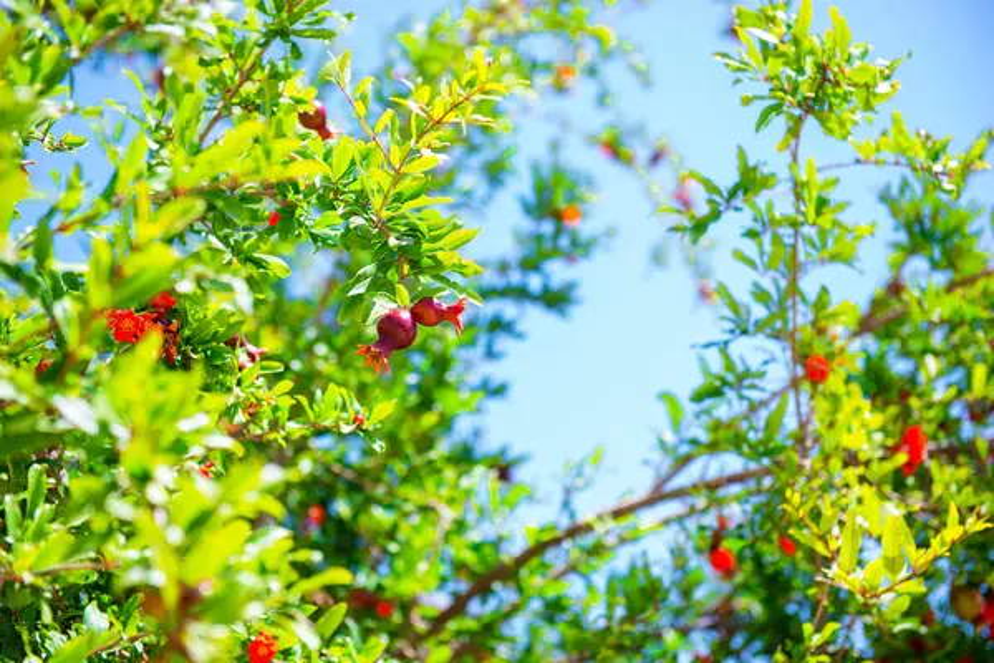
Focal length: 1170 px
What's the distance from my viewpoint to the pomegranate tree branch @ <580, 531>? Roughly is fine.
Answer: roughly 1716 millimetres
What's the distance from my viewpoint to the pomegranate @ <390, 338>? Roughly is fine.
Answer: roughly 1022 millimetres
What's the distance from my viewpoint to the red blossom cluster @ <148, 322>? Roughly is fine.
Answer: roughly 1000 millimetres
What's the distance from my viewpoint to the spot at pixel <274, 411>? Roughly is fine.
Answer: roughly 1086 millimetres
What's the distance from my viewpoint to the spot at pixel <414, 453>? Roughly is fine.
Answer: roughly 1901 millimetres
